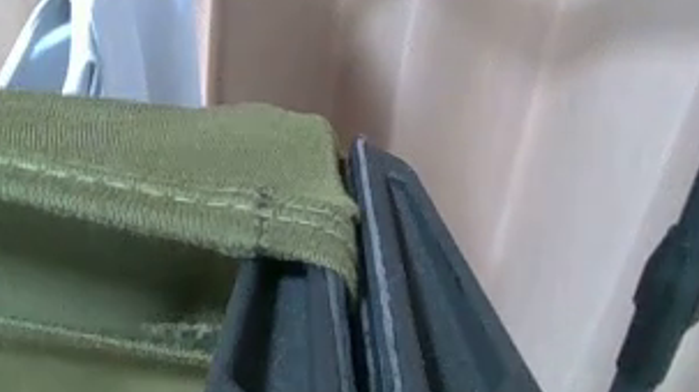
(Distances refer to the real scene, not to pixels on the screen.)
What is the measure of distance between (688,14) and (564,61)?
99 millimetres

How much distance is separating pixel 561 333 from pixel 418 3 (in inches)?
14.29

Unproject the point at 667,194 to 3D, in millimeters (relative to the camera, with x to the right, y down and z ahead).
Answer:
(278, -1, 681)

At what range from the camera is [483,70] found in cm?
68.7

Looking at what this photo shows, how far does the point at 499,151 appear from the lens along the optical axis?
2.322ft

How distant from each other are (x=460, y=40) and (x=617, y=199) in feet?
0.669

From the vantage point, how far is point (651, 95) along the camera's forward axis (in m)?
0.652

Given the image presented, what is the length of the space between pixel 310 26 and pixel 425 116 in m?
0.140

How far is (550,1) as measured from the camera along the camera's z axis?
0.635 metres

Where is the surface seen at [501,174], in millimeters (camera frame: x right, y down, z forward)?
(141, -20, 717)

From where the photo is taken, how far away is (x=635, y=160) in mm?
680

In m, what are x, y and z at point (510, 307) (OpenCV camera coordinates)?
(0.165, 0.116, 0.788)

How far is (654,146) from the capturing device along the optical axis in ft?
2.198

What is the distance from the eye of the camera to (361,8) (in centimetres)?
69.8

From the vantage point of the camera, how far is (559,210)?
72.3 centimetres

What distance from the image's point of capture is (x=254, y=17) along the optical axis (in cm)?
72.4
